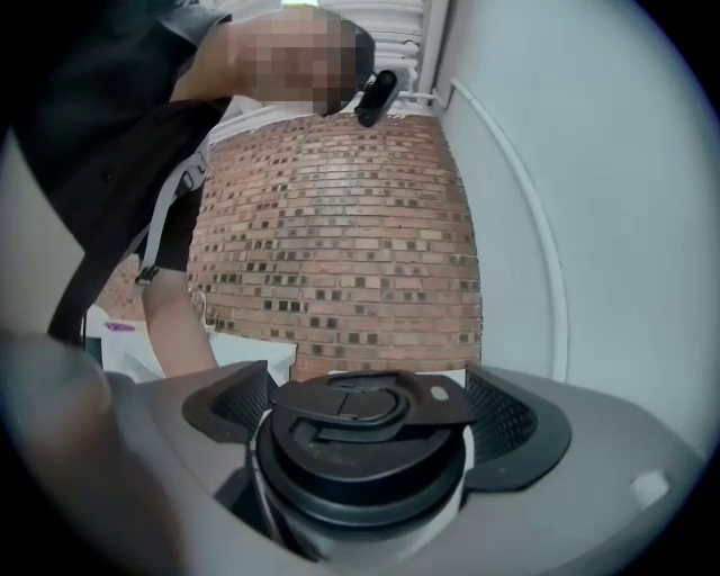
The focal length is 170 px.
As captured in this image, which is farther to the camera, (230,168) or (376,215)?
(230,168)

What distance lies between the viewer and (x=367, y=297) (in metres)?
0.71

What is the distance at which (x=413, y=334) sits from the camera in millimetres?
678

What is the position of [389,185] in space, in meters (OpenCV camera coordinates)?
(0.136, -0.523, 0.807)

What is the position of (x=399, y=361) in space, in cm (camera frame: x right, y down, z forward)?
(15.1, 31.8, 66.2)

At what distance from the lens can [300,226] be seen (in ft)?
2.56

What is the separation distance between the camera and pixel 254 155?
90.2 cm

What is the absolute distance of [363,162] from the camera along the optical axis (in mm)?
841

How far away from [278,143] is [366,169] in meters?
0.71

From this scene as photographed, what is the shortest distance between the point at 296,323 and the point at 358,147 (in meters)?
1.05

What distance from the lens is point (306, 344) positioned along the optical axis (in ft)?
2.25

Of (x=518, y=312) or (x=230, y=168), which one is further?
(x=230, y=168)

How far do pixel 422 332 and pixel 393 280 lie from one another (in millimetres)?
252

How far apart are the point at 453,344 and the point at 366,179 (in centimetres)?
91.6

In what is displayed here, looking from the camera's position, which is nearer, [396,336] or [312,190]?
[396,336]

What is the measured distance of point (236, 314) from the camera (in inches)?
28.24

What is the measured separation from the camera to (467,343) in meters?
0.66

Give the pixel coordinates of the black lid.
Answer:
(360, 434)
